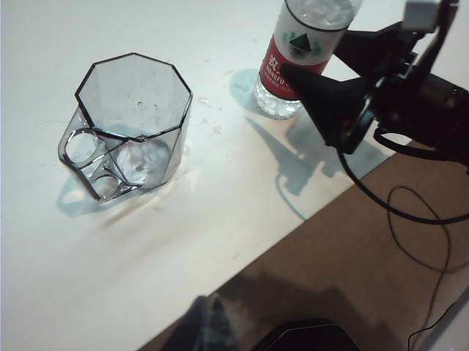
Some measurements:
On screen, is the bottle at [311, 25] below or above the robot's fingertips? Above.
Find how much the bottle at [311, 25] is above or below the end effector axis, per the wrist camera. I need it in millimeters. 54 mm up.
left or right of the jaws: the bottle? Right.
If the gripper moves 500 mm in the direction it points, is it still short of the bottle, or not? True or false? False.
